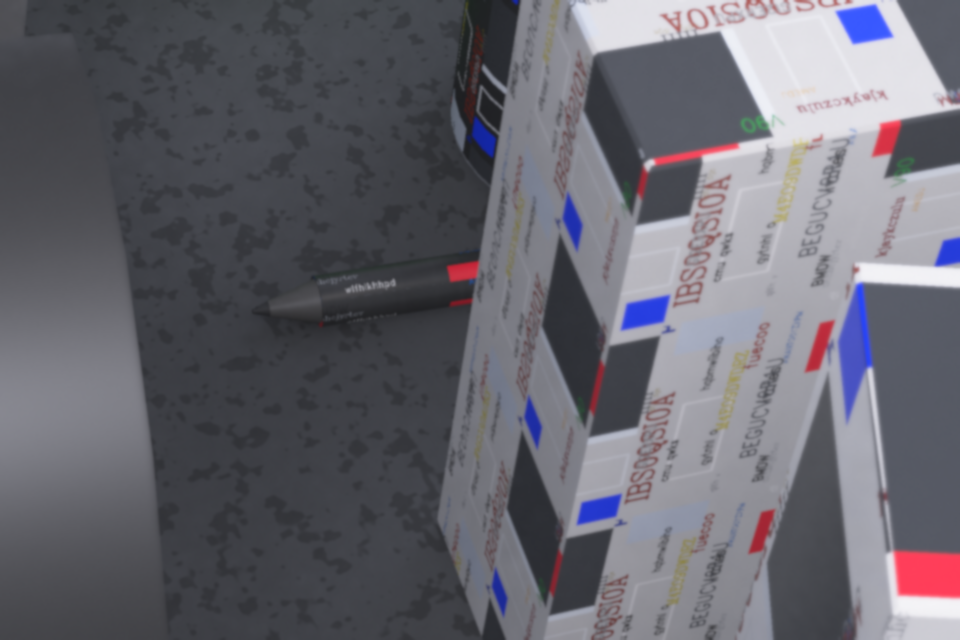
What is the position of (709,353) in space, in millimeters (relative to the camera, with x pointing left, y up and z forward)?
(-44, -6, 573)

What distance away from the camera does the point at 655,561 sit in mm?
630

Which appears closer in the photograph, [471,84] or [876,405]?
[876,405]

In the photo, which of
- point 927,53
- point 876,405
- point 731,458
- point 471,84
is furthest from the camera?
point 471,84

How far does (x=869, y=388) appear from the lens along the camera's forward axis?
48.6 cm

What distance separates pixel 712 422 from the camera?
0.594 m

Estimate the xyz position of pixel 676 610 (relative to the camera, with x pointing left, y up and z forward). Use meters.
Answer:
(-0.043, -0.063, 0.650)

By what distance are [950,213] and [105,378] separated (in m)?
0.294

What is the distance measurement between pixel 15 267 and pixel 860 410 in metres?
0.223

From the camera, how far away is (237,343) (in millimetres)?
737

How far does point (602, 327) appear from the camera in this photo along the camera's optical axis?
22.13 inches

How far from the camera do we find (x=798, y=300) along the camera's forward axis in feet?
1.866

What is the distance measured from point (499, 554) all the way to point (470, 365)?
0.043 metres

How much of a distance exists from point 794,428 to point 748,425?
12 mm

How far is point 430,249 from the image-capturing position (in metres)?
0.762

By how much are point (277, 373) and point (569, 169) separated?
0.186 m

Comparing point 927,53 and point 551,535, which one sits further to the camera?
point 551,535

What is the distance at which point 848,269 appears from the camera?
56.6cm

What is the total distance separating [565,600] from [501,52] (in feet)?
0.535

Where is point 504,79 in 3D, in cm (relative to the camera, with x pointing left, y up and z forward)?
(-0.6, 5.9, 74.0)

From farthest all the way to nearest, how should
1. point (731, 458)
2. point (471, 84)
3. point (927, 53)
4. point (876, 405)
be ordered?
point (471, 84) → point (731, 458) → point (927, 53) → point (876, 405)

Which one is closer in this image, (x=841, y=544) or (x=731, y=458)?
(x=841, y=544)

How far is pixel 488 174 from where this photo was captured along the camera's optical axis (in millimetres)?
768
